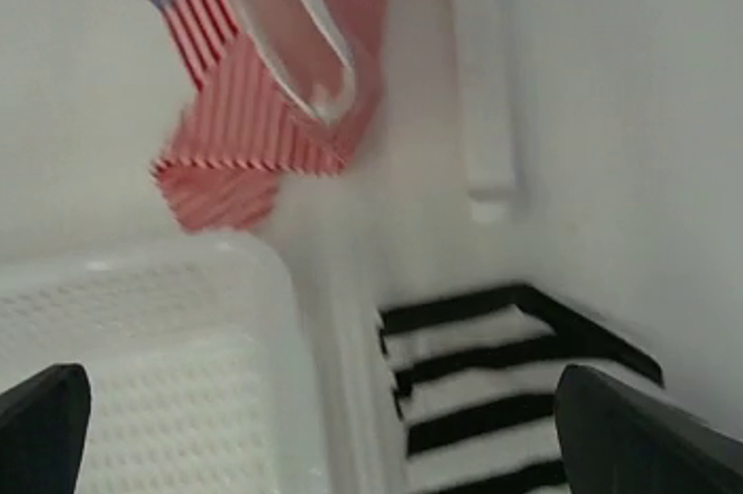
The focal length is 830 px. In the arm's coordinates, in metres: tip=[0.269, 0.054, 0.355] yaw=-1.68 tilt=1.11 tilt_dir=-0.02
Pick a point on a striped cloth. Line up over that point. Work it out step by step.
Striped cloth: pixel (478, 359)
Going straight down, the gripper lands at: (425, 444)
Gap right in the picture ≈ 0.029 m
Gap up in the picture ≈ 0.044 m
Picture right, in the arm's axes = (cos(yaw), sin(yaw)) = (cos(-1.68), sin(-1.68)) = (-0.109, -0.994)
Picture up, in the arm's axes = (-sin(yaw), cos(yaw)) = (0.994, -0.109)
Move = gap right × picture right + gap up × picture up = 0.029 × (-0.109, -0.994) + 0.044 × (0.994, -0.109) = (0.041, -0.034) m
Target = tip + move = (0.269, 0.054) + (0.041, -0.034) = (0.310, 0.020) m
Length of the move = √(0.041² + (-0.034)²) = 0.053 m
Lined up before the move (within 0.02 m)? 0.053 ≥ 0.02, so no
